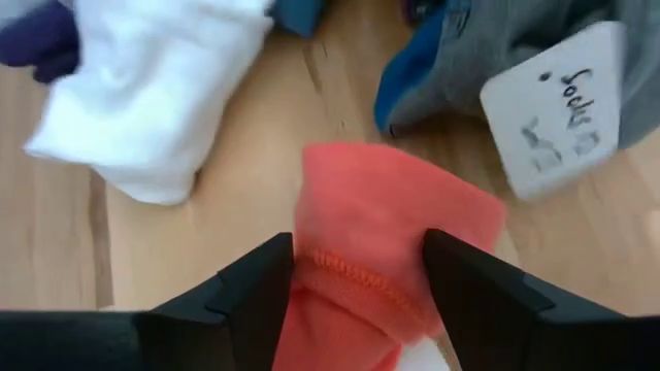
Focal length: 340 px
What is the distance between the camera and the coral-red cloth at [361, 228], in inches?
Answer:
3.9
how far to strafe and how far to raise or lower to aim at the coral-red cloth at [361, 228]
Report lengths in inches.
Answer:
left: 0.1 / up: 0.4
